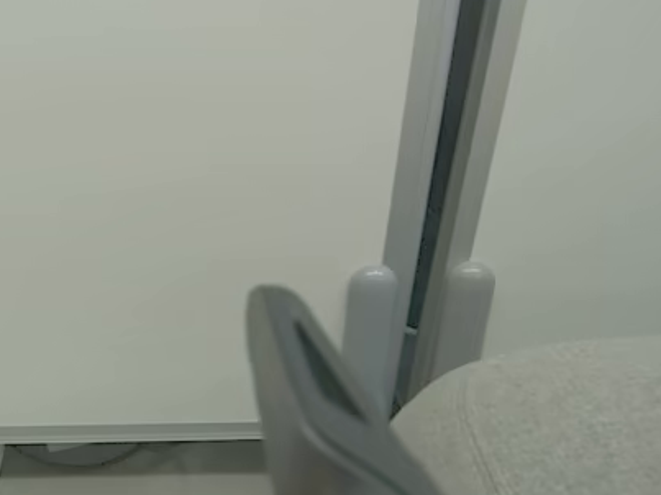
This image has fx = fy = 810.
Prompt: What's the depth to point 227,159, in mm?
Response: ~623 mm

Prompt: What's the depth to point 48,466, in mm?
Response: ~756 mm

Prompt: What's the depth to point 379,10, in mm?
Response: ~601 mm

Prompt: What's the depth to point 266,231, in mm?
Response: ~659 mm

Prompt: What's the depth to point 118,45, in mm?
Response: ~563 mm

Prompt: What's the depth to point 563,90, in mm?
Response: ~665 mm

